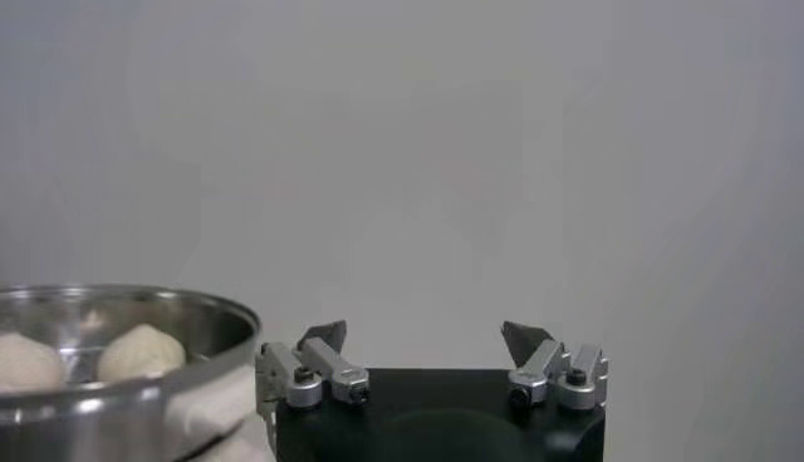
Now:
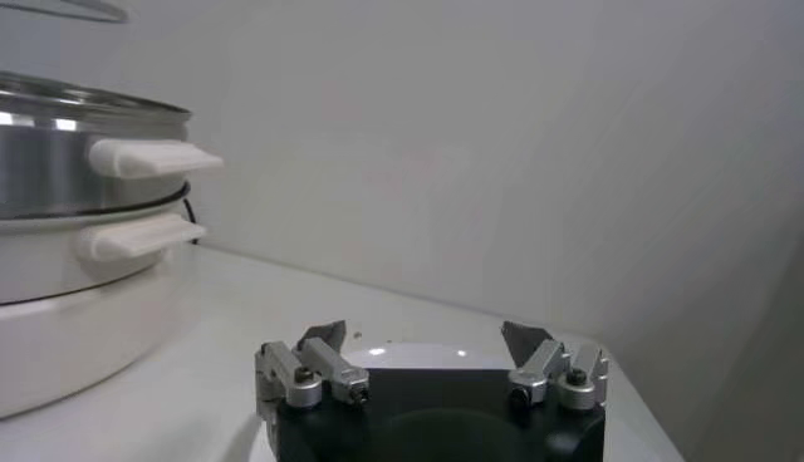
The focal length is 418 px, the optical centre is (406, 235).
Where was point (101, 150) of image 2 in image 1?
[177, 413]
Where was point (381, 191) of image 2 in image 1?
[451, 363]
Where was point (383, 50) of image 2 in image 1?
[447, 225]
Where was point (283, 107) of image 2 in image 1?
[352, 280]
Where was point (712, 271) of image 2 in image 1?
out of view
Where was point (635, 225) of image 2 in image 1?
[758, 406]
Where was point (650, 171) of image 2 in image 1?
[764, 342]
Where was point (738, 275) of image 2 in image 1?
out of view
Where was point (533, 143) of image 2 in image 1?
[614, 312]
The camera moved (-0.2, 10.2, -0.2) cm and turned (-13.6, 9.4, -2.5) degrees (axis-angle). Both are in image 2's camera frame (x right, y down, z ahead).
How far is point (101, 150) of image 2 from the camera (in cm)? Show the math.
Match in image 1: (177, 413)
Lens distortion: small
Without the rotation = (177, 413) rotated by (13.6, -9.4, 2.5) degrees = (93, 306)
Shift in y = 306 − 150 = 156 px
Pixels from centre = 306 − 235 = 71 px
Depth = (focal length × move down − pixels from centre × move ahead) / shift = (418 × 10.2 − 71 × (-0.2)) / 156 = (4263.6 − (-14.2)) / 156 = 4277.8 / 156 = 27.4 cm
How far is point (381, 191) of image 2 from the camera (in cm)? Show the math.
Match in image 1: (451, 363)
Lens distortion: small
Without the rotation = (451, 363) rotated by (13.6, -9.4, 2.5) degrees = (378, 260)
Shift in y = 260 − 191 = 69 px
Pixels from centre = 260 − 235 = 25 px
Depth = (focal length × move down − pixels from centre × move ahead) / shift = (418 × 10.2 − 25 × (-0.2)) / 69 = (4263.6 − (-5)) / 69 = 4268.6 / 69 = 61.9 cm
